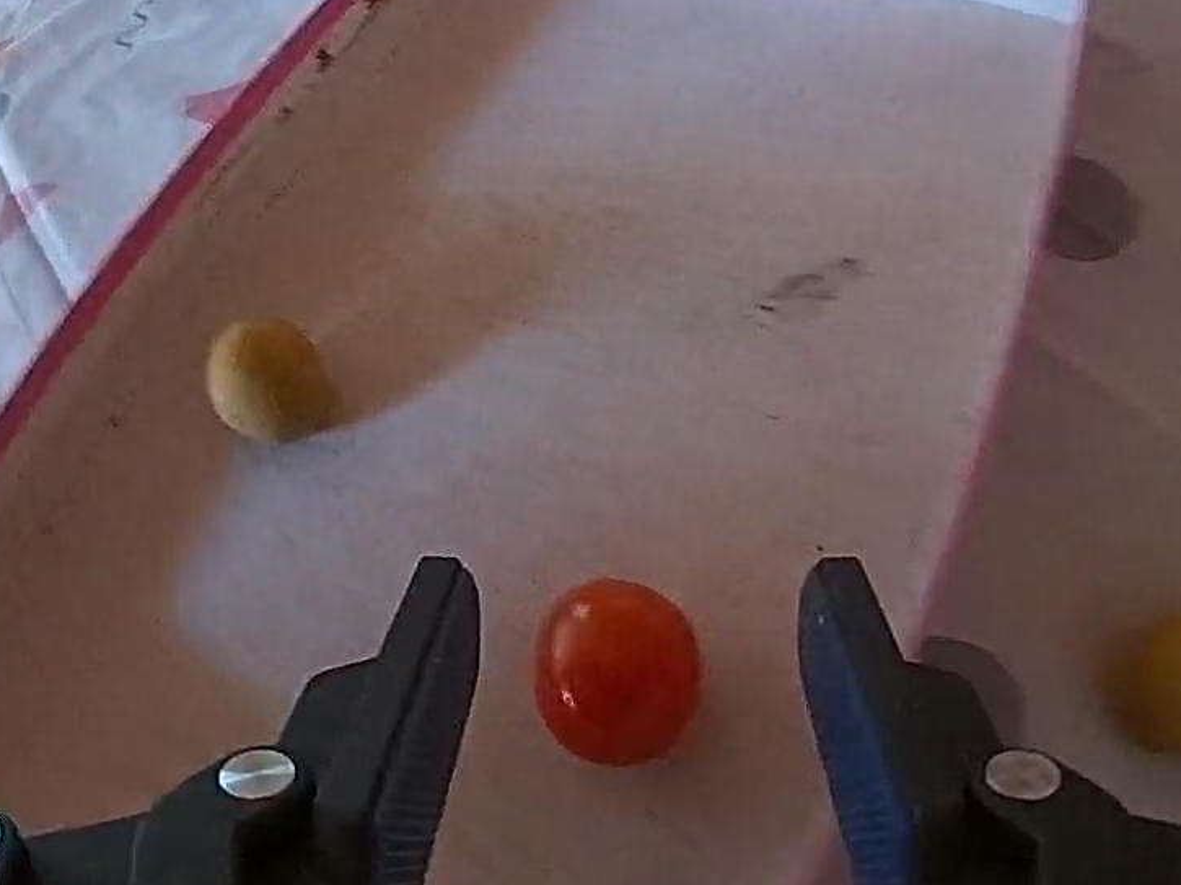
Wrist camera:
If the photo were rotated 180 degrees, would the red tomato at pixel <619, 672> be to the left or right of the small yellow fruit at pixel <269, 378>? Left
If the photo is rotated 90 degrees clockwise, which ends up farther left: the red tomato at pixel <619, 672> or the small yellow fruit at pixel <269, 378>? The red tomato
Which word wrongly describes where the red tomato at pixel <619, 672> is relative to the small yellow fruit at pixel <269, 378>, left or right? Left
